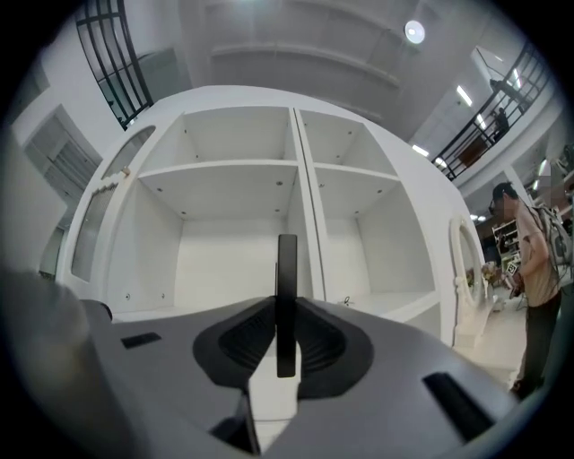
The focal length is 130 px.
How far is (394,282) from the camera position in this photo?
0.308 metres

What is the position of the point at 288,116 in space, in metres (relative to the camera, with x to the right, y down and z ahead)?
(0.001, -0.378, 0.382)

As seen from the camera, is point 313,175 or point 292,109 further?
point 292,109

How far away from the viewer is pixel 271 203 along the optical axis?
1.253 ft

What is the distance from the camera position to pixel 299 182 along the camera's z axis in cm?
25.4

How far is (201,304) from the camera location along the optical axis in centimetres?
33.6

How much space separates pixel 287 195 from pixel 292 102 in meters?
1.136

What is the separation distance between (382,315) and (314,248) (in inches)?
6.57

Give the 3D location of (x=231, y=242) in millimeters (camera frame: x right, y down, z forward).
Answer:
(-182, 46, 419)

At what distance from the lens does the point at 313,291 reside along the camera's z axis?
0.174 meters

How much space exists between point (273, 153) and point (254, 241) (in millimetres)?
386

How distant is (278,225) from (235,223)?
0.484 ft

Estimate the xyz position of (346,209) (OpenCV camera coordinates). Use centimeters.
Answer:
(19.5, -6.4, 42.6)

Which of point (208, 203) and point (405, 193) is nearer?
point (405, 193)

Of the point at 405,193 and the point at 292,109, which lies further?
the point at 292,109

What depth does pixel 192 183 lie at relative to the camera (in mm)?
268

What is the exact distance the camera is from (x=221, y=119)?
0.377 metres

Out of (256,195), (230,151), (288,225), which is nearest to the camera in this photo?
(256,195)

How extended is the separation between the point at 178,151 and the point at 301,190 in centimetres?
46.0

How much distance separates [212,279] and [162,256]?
163 millimetres

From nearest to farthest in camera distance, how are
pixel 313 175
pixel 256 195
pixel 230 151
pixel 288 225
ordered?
pixel 313 175 → pixel 256 195 → pixel 288 225 → pixel 230 151

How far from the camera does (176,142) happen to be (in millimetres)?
330

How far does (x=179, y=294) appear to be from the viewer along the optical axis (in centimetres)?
33.5
